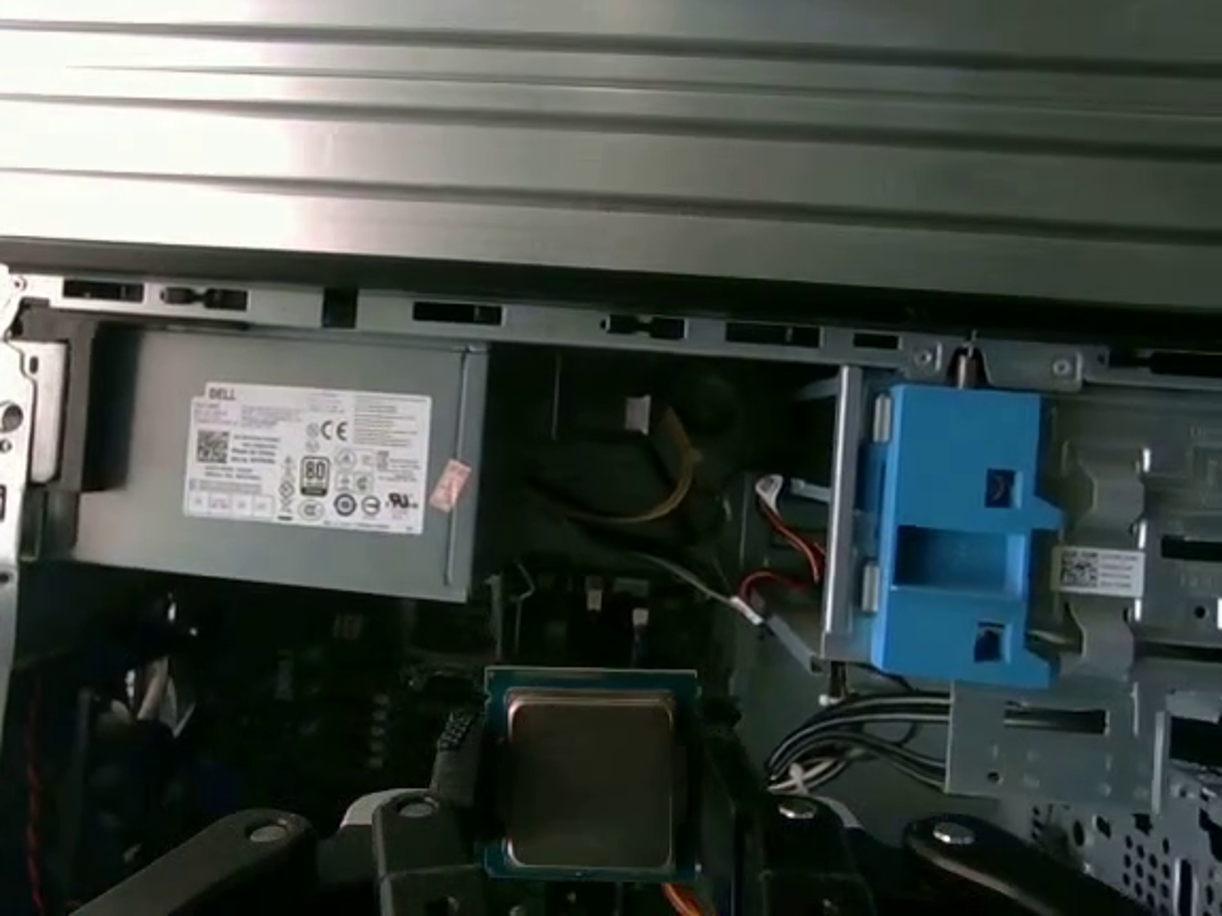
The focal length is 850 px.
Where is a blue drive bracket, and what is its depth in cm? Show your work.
Pixel: (951, 485)
Edges: (954, 679), (966, 389)
Apparent size = sqrt((966 - 954)**2 + (679 - 389)**2) = 290 px
Physical size ~ 8.1 cm
Depth = focal length * physical size / apparent size = 850 * 8.1 / 290 = 23.7 cm
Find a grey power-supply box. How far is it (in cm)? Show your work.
Pixel: (302, 460)
Edges: (115, 446), (475, 474)
Apparent size = sqrt((475 - 115)**2 + (474 - 446)**2) = 361 px
Physical size ~ 11.7 cm
Depth = focal length * physical size / apparent size = 850 * 11.7 / 361 = 27.5 cm
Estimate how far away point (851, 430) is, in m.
0.241
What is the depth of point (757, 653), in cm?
39.6
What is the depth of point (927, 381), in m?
0.240
